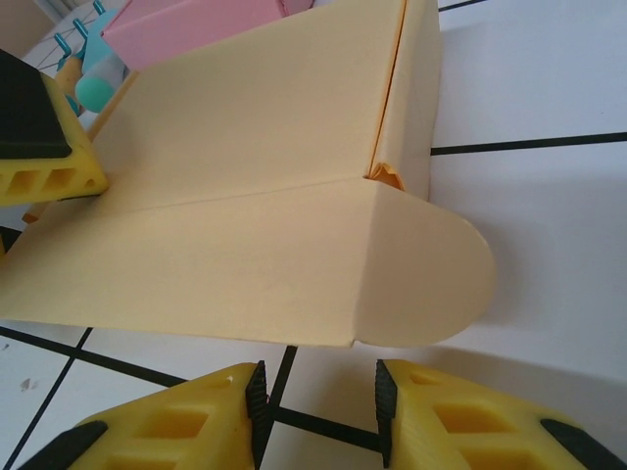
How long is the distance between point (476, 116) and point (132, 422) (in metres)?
0.144

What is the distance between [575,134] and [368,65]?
0.230 ft

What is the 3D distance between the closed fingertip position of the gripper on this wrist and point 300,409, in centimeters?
2.2

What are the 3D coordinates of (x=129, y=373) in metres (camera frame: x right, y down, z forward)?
(-0.068, 0.050, 0.142)

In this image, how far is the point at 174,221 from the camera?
0.115m

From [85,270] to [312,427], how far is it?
84 millimetres

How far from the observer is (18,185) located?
116 millimetres

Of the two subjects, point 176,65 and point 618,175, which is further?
point 176,65

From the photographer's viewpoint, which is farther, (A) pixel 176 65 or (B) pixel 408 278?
(A) pixel 176 65

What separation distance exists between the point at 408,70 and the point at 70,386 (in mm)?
168

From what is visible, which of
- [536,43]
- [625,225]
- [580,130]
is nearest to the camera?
[625,225]

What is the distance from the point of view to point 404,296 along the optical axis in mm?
79

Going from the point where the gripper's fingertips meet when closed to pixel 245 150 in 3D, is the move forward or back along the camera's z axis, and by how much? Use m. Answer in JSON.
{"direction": "forward", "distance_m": 0.030}

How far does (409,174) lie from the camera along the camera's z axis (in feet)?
0.352

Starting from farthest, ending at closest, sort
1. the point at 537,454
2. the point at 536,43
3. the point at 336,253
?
the point at 536,43
the point at 336,253
the point at 537,454

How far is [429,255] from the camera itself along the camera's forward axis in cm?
8.5

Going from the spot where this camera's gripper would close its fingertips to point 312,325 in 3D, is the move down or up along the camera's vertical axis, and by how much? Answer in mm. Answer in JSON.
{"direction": "up", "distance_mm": 18}

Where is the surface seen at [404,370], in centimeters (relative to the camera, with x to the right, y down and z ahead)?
(1.9, 2.8, 8.2)

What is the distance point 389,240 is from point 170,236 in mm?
64

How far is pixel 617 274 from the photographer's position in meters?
0.095

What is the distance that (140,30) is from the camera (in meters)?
0.269

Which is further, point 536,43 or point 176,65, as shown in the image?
point 176,65

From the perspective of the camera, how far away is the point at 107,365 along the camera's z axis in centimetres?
14.8

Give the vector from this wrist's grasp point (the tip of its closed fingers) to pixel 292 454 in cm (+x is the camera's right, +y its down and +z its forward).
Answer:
(-0.8, 2.3, 1.0)

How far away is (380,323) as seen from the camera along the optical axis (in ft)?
0.244

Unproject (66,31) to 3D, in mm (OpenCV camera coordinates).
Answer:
(-356, -299, 551)

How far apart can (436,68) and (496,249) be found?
0.278ft
